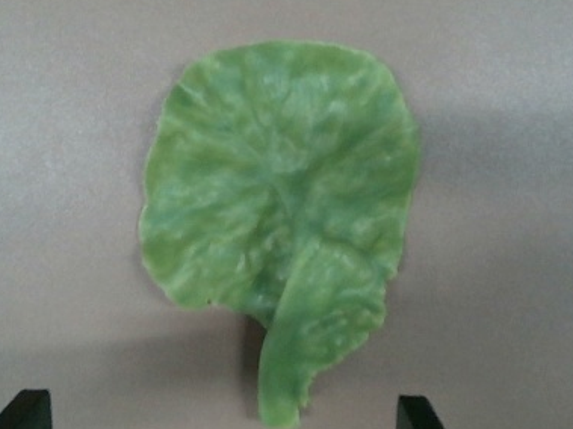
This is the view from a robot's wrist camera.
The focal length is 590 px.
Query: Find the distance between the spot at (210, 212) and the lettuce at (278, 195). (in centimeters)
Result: about 2.7 cm
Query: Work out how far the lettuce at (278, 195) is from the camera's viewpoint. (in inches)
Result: about 8.9 in
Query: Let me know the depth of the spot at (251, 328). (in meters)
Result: about 0.238 m
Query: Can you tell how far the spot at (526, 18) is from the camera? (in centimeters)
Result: about 23.3 cm
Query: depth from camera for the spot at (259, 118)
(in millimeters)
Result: about 222 mm
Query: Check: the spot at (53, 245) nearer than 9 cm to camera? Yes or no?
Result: no
